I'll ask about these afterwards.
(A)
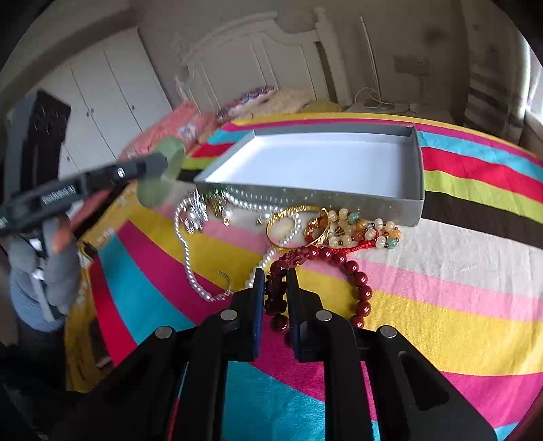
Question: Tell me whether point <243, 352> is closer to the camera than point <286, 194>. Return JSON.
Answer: {"value": true}

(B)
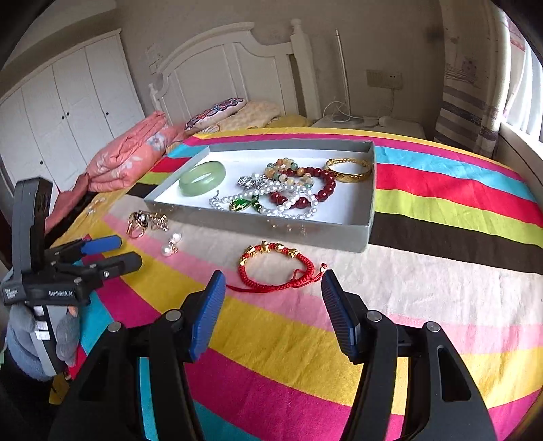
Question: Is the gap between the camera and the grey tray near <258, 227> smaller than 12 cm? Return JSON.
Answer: {"value": false}

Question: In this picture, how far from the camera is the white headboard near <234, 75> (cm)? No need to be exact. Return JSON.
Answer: {"value_cm": 102}

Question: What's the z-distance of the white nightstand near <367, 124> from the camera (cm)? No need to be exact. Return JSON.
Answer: {"value_cm": 77}

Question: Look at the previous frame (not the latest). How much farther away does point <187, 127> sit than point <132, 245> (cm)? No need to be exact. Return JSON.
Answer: {"value_cm": 81}

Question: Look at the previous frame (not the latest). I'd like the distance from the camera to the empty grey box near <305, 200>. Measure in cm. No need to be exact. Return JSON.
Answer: {"value_cm": 21}

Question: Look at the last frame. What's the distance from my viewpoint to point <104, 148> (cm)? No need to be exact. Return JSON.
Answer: {"value_cm": 96}

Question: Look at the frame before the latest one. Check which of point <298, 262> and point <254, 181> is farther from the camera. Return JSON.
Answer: {"value": "point <254, 181>"}

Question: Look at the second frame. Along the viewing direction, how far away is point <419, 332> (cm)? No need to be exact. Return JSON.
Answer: {"value_cm": 6}

